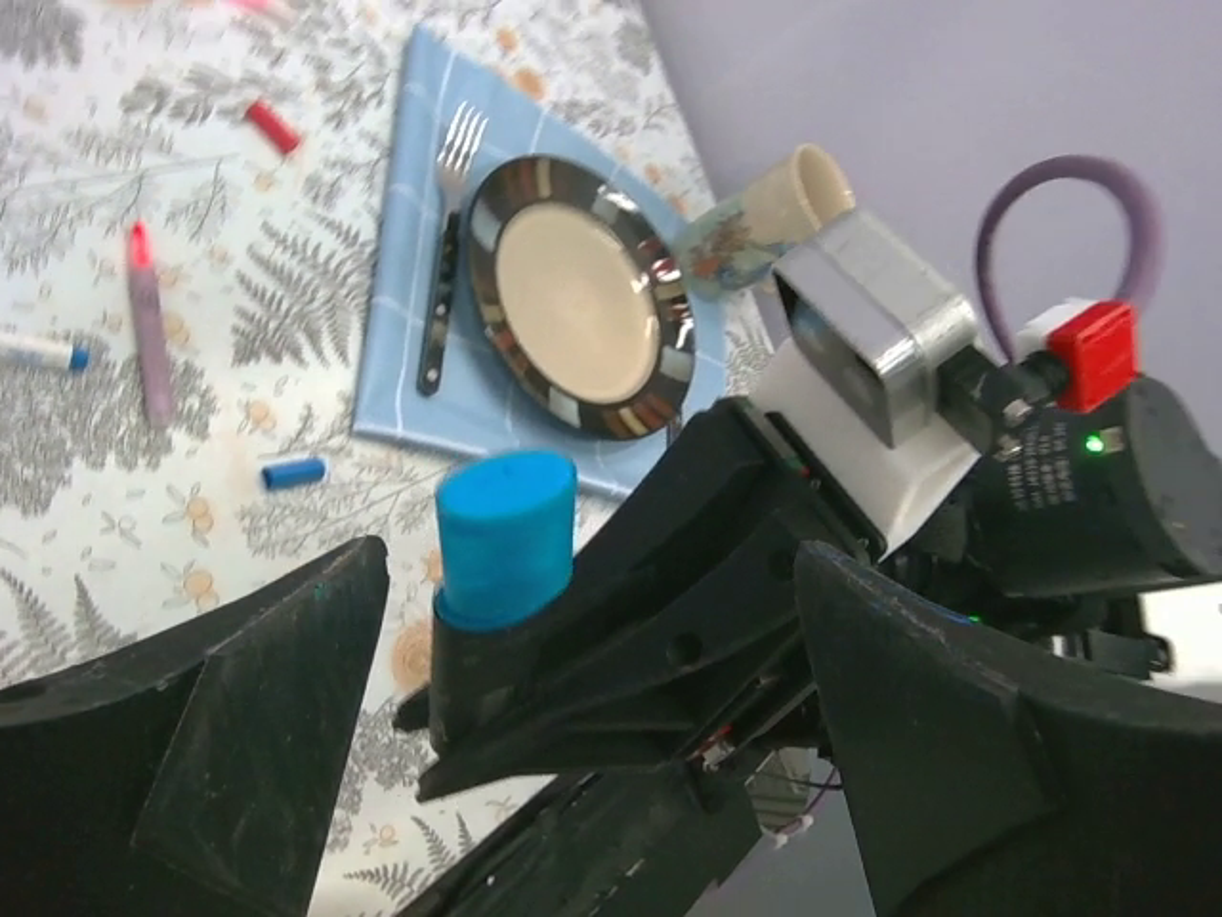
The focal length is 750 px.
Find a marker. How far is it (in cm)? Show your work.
Position in the image: (142, 277)
Edge pixels: (135, 226), (163, 427)
Span in pixels = √((163 − 135)² + (427 − 226)²) = 203 px
Actual span ≈ 10.4 cm
Depth = focal length × actual span / span in pixels = 750 × 10.4 / 203 = 38.4 cm
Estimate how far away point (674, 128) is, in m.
0.744
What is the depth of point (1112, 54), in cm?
56.9
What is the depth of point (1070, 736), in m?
0.063
